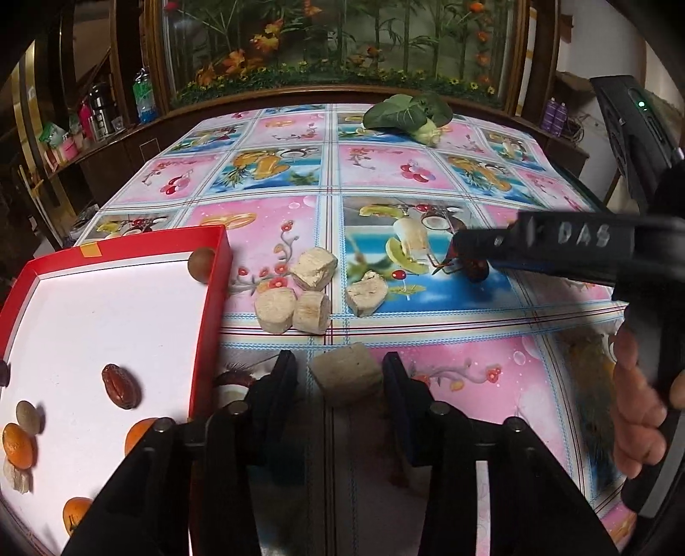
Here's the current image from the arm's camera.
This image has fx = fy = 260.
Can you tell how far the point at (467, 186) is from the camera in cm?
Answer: 26.1
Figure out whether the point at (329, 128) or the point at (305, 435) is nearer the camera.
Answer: point at (305, 435)
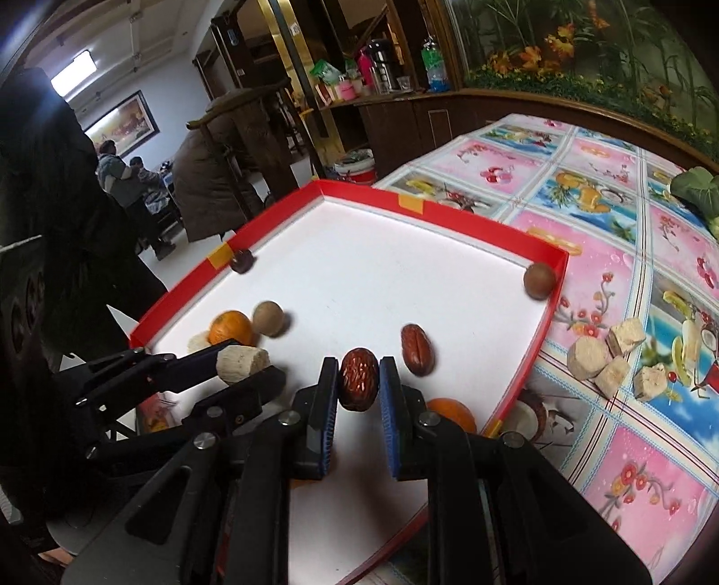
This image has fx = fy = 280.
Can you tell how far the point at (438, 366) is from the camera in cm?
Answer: 14.4
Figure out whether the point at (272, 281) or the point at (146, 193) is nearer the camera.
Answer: point at (272, 281)
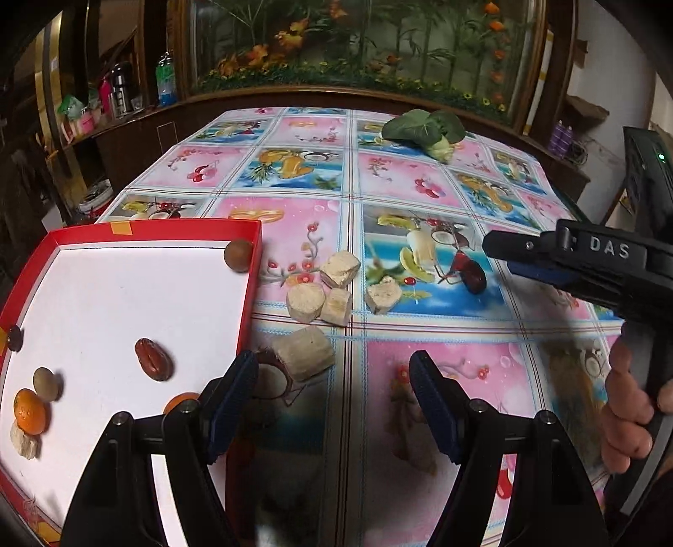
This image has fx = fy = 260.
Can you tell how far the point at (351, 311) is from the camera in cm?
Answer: 17.2
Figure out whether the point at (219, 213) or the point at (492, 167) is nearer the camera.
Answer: point at (219, 213)
